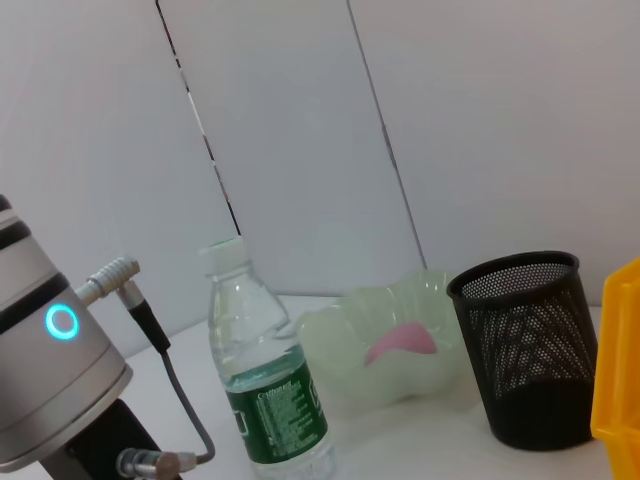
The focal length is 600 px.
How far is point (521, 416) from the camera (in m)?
0.375
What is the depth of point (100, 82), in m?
0.900
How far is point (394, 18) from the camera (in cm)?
61.6
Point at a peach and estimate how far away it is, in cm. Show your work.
Position in the image: (402, 341)
Edge pixels: (372, 346), (431, 336)
Apparent size = sqrt((431 - 372)^2 + (346 - 336)^2) = 60 px
Physical size ≈ 5.1 cm
Distance from the camera = focal length * physical size / apparent size = 600 * 5.1 / 60 = 51.0 cm
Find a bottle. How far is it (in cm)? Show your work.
Position in the image: (262, 375)
Edge pixels: (220, 379), (302, 349)
Apparent size = sqrt((302 - 220)^2 + (379 - 349)^2) = 87 px
Physical size ≈ 5.9 cm
Distance from the camera = focal length * physical size / apparent size = 600 * 5.9 / 87 = 40.7 cm
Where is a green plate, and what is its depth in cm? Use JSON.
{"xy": [330, 335], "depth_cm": 60.0}
